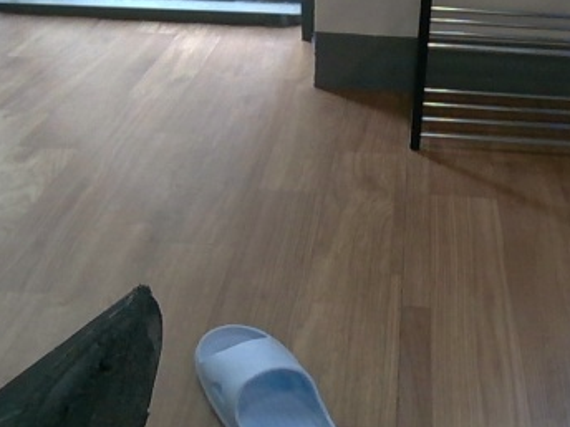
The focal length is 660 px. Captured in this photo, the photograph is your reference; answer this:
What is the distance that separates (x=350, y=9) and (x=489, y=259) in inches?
21.71

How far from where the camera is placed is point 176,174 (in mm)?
1063

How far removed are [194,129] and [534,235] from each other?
608 mm

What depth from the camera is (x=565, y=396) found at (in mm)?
678

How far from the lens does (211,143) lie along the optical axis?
3.739 ft

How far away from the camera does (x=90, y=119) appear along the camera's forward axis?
1234 millimetres

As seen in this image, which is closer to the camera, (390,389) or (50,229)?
(390,389)

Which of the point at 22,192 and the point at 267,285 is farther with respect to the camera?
the point at 22,192

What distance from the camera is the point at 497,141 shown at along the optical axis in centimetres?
109.8

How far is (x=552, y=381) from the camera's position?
27.34 inches

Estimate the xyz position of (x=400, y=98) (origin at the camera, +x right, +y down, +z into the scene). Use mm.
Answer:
(223, -223, 1256)

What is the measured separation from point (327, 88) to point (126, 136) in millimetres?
390

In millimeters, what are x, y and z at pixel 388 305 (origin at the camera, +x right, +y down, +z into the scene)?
(126, 111, 801)

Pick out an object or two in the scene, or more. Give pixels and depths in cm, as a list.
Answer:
- slide (277,422): 65.8 cm

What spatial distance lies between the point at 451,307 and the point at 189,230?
37.3cm

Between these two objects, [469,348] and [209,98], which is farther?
[209,98]

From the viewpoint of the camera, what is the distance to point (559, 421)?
0.656 metres

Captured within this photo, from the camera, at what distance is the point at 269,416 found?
662 millimetres
